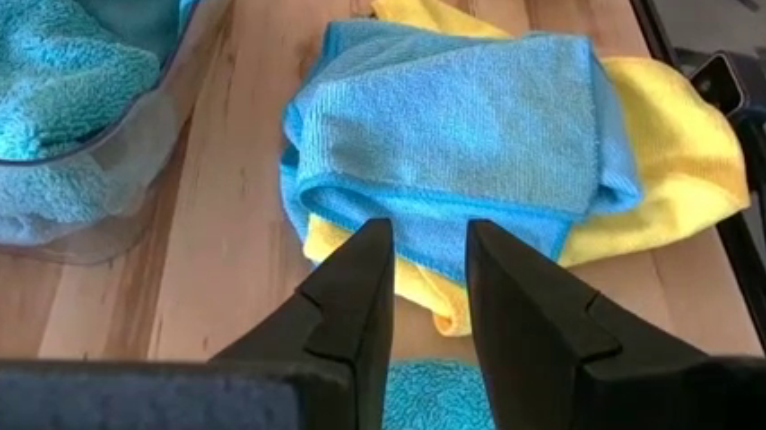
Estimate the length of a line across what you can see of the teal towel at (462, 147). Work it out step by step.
True span ≈ 12.2 cm
Opposite edges: (453, 278), (471, 38)
Span in pixels = √((471 − 453)² + (278 − 38)²) = 241 px
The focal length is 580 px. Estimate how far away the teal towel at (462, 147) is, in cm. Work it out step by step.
Depth = focal length × true span ÷ span in pixels = 580 × 12.2 ÷ 241 = 29.4 cm
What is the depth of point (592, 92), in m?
0.305
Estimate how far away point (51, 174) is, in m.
0.196
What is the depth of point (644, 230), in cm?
30.5
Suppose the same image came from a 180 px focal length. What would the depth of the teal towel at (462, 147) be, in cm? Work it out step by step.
Depth = focal length × true span ÷ span in pixels = 180 × 12.2 ÷ 241 = 9.1 cm
